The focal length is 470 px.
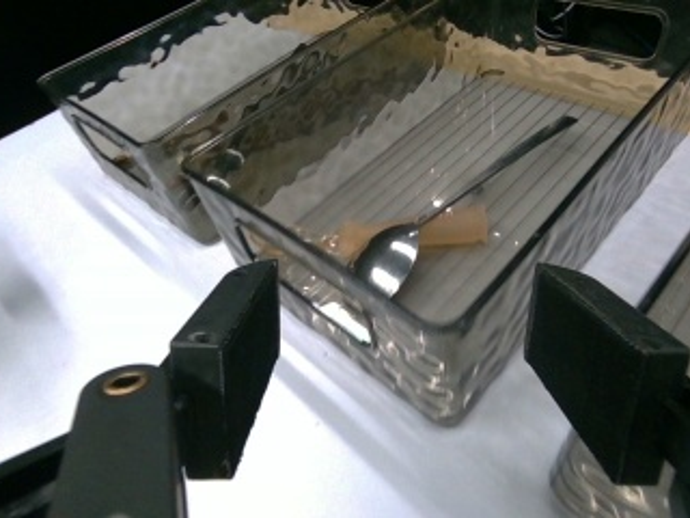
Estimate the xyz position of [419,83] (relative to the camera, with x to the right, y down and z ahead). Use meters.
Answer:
(0.051, -0.119, 0.316)

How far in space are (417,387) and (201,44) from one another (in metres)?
0.341

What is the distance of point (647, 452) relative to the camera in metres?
0.070

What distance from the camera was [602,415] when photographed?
7.6cm

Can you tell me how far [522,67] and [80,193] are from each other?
1.132ft

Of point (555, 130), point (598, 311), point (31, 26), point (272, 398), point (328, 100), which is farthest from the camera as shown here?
point (31, 26)

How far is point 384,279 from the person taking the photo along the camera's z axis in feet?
0.788

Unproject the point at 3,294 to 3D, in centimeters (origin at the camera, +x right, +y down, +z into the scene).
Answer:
(-21.6, 2.3, 30.1)

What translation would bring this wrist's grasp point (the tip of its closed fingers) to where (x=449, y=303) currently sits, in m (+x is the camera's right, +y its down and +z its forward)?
(0.040, 0.015, 0.117)

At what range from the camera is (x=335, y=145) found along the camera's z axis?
0.938ft

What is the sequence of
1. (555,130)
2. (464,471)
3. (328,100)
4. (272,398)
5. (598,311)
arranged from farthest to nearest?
(555,130)
(328,100)
(272,398)
(464,471)
(598,311)

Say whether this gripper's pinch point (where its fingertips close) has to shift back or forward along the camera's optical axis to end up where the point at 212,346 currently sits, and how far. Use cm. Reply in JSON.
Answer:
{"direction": "back", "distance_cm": 4.4}

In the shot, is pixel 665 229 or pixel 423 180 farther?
pixel 423 180

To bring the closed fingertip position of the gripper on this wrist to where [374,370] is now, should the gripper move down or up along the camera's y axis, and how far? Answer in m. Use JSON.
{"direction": "down", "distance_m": 0.041}

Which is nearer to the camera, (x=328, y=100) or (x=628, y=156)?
(x=628, y=156)

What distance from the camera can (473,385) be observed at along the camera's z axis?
17.7cm

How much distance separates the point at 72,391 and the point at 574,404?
241 mm

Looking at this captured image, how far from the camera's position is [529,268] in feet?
0.518

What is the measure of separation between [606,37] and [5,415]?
40.7 centimetres

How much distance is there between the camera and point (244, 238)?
0.722 ft

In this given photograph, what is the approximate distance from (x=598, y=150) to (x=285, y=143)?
0.189 meters

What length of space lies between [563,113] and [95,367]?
0.326 metres

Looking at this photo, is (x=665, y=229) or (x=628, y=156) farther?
(x=665, y=229)

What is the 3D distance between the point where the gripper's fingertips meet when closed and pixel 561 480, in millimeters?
100

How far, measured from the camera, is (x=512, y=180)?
0.279 metres

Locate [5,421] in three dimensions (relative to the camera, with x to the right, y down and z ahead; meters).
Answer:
(-0.169, 0.081, 0.236)

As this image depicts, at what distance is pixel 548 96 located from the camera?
329 mm
